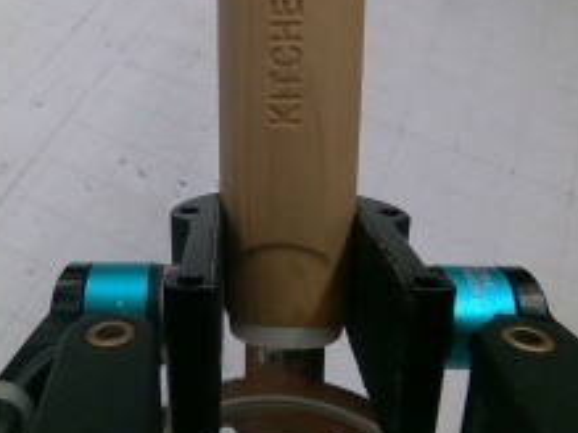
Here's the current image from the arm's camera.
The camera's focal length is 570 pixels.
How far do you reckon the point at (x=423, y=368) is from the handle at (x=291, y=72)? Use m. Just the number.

0.047

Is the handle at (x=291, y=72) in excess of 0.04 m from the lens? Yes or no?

Yes.

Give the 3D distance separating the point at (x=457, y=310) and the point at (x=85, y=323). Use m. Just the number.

0.048

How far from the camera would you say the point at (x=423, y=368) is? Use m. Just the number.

0.076

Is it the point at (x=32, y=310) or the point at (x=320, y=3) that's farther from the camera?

point at (x=32, y=310)

